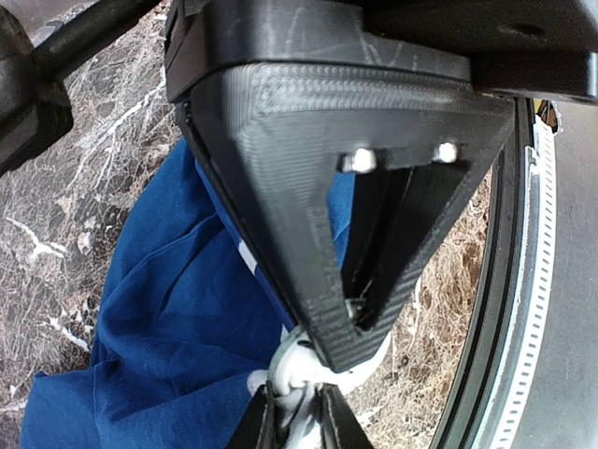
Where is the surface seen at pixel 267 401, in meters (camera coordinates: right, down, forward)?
(-0.006, 0.047, 0.078)

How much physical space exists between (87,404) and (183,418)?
0.078 metres

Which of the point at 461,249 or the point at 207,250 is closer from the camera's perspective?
the point at 207,250

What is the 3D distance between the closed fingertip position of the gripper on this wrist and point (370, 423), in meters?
0.179

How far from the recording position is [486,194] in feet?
0.949

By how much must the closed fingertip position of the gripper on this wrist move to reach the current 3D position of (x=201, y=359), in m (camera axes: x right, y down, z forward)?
(-0.046, 0.011, 0.050)

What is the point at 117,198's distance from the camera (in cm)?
21.5

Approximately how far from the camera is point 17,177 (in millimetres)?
198

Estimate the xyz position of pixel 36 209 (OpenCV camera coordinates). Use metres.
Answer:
(-0.201, -0.013, 0.199)

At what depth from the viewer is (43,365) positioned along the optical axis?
0.583 feet

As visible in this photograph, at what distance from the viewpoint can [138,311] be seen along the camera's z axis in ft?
0.593

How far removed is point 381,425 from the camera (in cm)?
22.3

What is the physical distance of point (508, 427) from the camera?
24.4 cm

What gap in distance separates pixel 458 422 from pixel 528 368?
0.362ft

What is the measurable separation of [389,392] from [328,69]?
10.22 inches

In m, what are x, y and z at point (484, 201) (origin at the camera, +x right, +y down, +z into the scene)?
(0.197, -0.025, 0.286)

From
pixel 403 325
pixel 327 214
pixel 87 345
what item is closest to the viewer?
pixel 327 214

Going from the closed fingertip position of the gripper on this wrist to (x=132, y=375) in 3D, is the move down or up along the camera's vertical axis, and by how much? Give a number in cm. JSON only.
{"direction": "down", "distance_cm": 2.8}

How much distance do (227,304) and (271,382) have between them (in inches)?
4.40

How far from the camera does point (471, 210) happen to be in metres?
0.280

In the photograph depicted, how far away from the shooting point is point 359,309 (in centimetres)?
8.2

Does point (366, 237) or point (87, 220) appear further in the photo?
point (87, 220)

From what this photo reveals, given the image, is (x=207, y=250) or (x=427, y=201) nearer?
(x=427, y=201)

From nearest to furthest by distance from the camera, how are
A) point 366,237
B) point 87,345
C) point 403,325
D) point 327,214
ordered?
point 327,214 → point 366,237 → point 87,345 → point 403,325

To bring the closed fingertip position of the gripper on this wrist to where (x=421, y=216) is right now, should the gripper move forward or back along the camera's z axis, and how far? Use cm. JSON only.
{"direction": "back", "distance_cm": 2.2}

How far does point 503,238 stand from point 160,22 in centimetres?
40.7
